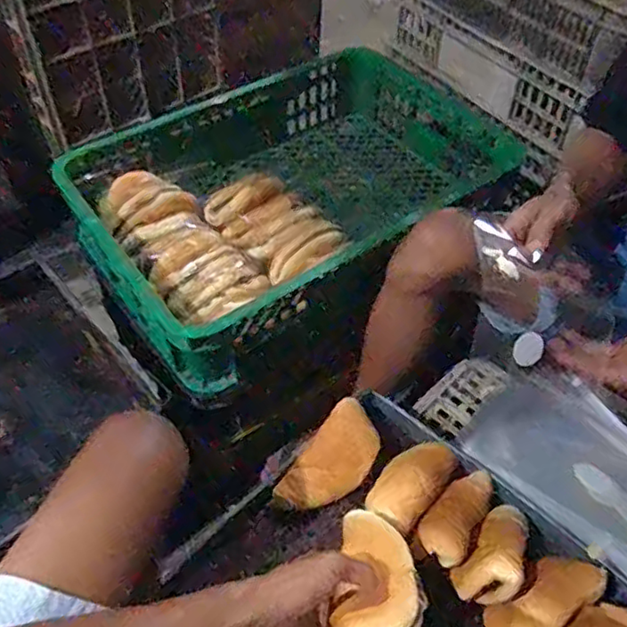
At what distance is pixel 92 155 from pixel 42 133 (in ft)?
1.221

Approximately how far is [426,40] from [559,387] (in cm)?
88.5

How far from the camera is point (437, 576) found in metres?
0.624

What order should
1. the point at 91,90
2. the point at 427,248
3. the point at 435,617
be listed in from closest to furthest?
1. the point at 435,617
2. the point at 427,248
3. the point at 91,90

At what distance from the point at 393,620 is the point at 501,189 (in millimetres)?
676

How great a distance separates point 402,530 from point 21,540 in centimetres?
35.6

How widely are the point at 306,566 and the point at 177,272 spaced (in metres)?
0.493

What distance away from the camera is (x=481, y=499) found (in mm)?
708

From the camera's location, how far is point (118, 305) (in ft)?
3.008

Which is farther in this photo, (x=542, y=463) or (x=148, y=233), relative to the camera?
(x=148, y=233)

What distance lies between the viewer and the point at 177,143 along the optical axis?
3.438ft

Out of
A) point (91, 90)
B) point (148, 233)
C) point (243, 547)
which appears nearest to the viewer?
point (243, 547)

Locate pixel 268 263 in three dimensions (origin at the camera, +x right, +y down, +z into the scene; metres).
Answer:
(-0.066, -0.074, 0.905)

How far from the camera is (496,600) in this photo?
1.972 feet

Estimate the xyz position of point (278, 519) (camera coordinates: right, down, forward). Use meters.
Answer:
(-0.041, 0.238, 0.714)

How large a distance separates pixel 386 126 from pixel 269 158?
0.237m

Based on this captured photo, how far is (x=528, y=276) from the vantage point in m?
0.857

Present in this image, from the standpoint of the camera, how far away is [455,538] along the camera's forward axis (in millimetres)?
649

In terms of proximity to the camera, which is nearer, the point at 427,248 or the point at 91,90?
the point at 427,248

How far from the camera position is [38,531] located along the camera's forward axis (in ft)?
1.650

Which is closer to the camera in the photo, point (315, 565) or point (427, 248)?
point (315, 565)

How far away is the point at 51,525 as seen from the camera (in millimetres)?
507

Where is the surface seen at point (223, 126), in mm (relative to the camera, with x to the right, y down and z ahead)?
(-157, -328, 1082)
